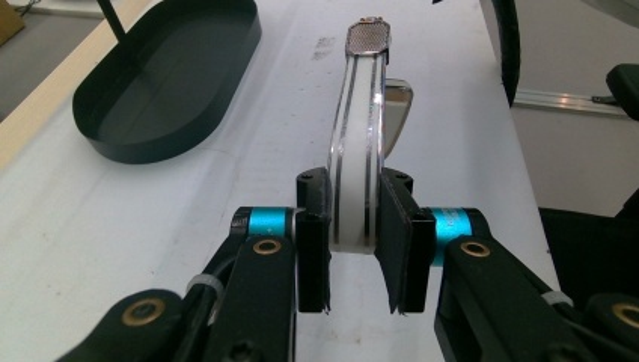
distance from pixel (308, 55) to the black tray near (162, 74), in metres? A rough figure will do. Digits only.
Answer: 0.18
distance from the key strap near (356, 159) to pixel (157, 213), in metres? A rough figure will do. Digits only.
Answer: 0.25
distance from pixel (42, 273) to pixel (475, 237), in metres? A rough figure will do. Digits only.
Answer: 0.32
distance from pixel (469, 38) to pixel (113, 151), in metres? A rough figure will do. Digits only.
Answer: 0.43
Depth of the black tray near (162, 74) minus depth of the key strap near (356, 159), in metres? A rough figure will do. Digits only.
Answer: 0.31
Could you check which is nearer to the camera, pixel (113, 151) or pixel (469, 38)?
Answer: pixel (113, 151)
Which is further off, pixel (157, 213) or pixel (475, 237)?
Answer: pixel (157, 213)
